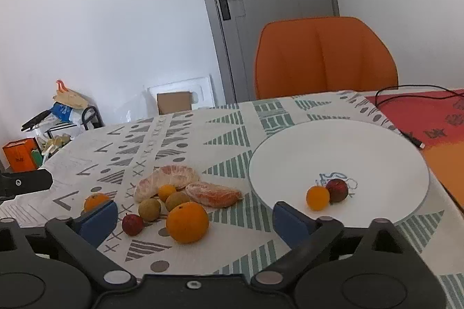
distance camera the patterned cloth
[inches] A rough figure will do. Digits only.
9
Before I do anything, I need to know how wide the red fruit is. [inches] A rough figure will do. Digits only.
1
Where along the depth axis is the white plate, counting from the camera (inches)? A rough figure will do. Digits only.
10
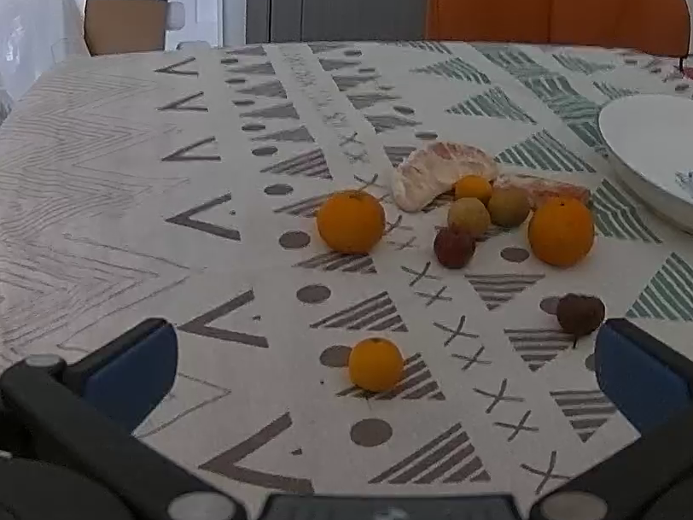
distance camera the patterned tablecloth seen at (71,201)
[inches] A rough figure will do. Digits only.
15
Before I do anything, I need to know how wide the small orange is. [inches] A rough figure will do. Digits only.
1
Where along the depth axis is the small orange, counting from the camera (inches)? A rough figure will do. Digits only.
11
